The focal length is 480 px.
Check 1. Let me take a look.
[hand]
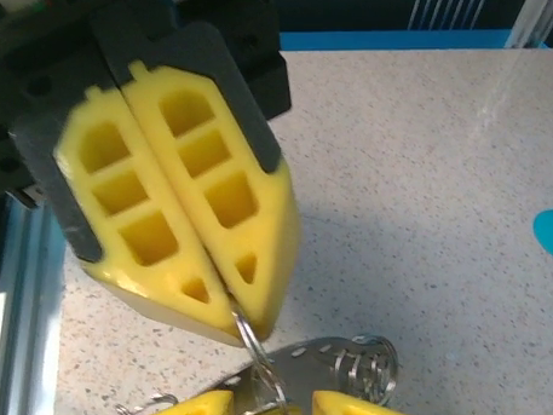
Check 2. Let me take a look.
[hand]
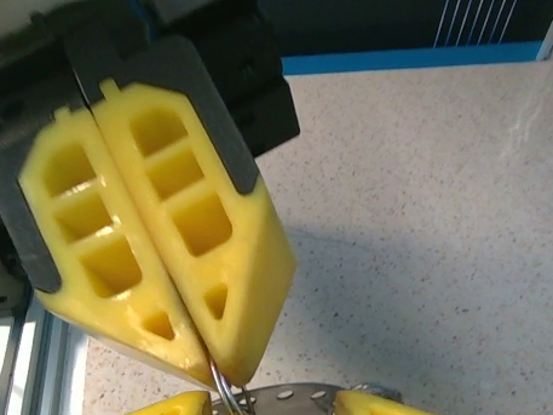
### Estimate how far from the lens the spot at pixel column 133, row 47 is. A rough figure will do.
I'd estimate 11 centimeters.

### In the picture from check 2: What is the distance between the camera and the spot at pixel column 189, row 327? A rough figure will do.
The spot at pixel column 189, row 327 sits about 9 centimeters away.

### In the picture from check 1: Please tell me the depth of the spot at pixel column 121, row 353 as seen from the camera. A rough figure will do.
32 centimeters.

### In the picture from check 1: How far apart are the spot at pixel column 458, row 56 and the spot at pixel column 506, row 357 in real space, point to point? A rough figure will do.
Around 48 centimeters, point to point.

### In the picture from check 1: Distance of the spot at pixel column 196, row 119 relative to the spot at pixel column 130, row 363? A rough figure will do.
It's about 25 centimeters.

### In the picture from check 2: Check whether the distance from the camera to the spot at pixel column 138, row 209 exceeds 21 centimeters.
Nope.

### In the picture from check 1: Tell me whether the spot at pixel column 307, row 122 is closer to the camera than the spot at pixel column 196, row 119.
Nope.

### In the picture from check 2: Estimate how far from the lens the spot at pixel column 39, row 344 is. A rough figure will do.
It's 34 centimeters away.

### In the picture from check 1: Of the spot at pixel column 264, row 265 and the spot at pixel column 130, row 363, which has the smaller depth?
The closer one is the spot at pixel column 264, row 265.

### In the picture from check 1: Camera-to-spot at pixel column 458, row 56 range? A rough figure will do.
Estimated at 70 centimeters.

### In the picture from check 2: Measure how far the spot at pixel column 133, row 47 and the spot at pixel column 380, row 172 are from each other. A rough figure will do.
About 42 centimeters, straight-line.

